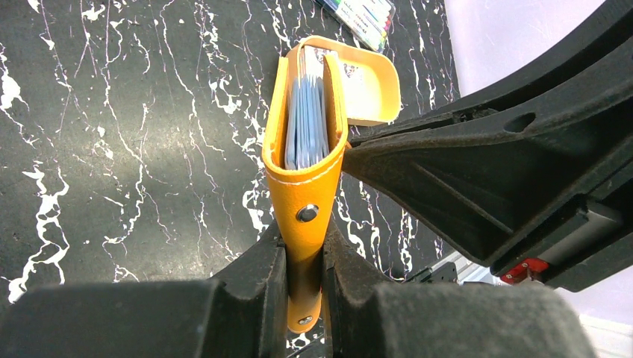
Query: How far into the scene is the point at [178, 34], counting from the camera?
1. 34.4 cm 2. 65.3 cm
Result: 1
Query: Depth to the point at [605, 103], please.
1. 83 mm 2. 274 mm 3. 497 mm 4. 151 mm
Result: 1
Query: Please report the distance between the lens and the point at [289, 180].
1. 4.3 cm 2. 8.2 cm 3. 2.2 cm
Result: 2
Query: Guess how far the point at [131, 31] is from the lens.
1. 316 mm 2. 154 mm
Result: 1
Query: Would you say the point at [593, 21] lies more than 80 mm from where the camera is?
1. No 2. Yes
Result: 2
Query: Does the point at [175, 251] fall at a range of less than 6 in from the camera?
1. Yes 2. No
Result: 2
